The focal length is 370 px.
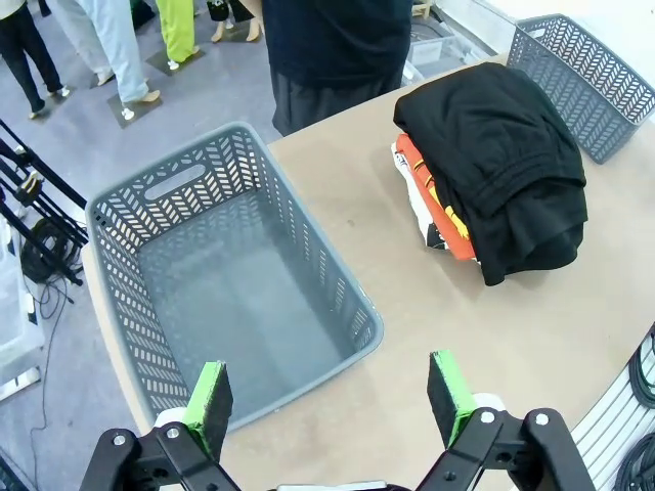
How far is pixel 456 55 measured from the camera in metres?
2.019

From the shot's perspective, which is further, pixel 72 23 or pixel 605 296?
pixel 72 23

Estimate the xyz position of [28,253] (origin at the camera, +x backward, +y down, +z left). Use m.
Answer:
(-1.427, 0.034, 1.484)

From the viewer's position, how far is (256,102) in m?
1.833

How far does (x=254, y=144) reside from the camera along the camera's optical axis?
422 millimetres

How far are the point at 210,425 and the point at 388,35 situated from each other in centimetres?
74.1

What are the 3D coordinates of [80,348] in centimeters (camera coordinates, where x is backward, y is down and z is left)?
(-126.6, 42.5, 101.9)

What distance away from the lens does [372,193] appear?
0.517 m

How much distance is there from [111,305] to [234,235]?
0.203 m

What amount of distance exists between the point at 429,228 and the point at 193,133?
63.81 inches

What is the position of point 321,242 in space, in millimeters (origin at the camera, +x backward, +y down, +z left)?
(-347, -3, 3)

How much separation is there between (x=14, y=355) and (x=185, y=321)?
1.478m

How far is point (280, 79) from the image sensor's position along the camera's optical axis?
2.458 feet

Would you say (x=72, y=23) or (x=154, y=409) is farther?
(x=72, y=23)

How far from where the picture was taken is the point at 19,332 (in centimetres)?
123.8

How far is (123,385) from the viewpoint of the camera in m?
0.401

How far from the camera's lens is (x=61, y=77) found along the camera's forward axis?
2.151m

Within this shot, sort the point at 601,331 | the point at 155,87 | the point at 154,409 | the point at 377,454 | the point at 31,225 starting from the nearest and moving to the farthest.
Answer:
the point at 154,409, the point at 377,454, the point at 601,331, the point at 31,225, the point at 155,87

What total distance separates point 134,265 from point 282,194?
0.749 ft

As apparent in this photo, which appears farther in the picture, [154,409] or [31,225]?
[31,225]

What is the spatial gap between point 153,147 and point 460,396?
1948 millimetres

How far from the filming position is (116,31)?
53.36 inches

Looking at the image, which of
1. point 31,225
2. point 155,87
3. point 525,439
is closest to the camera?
point 525,439
